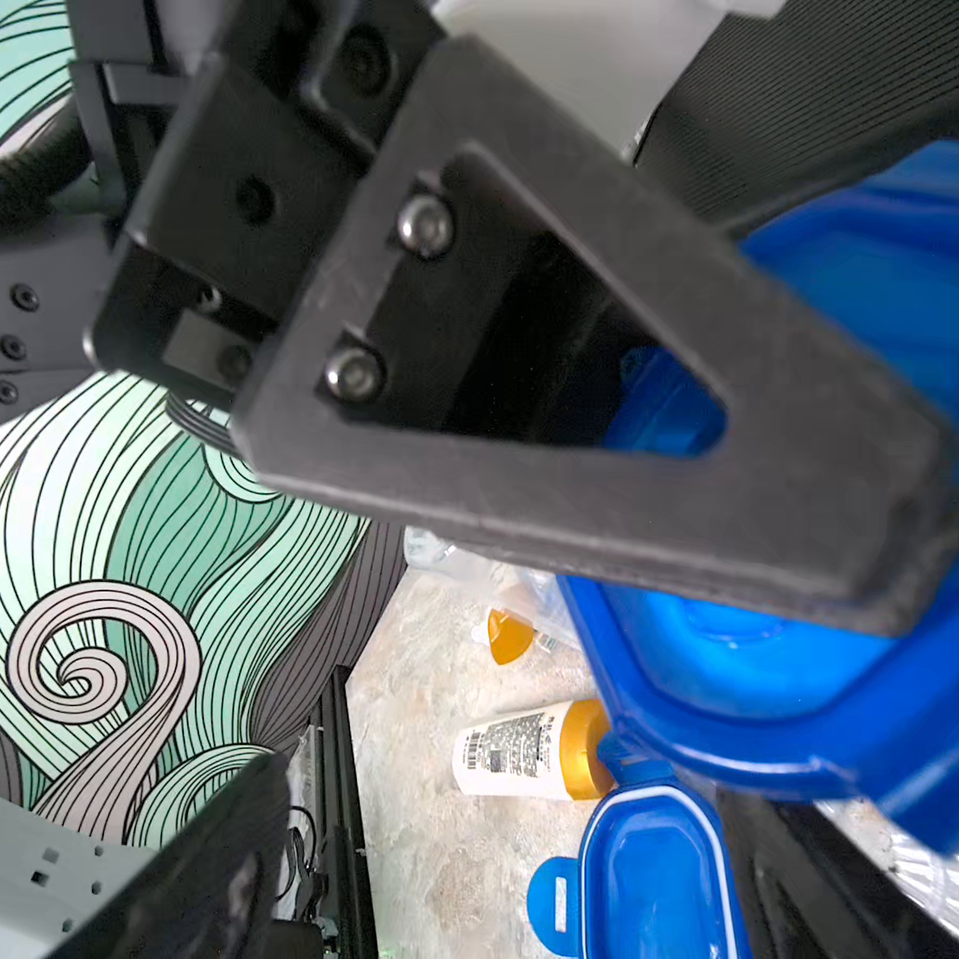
sideways move needed to align with the blue lid near (635, 901) in centimetres?
5.6 cm to the right
Moving forward 10 cm along where it's aimed, does the hand stay short of the blue lid near (635, 901)?
no
Which direction, up or down in its own view, must the hand go to point right at the blue lid near (635, 901)?
down
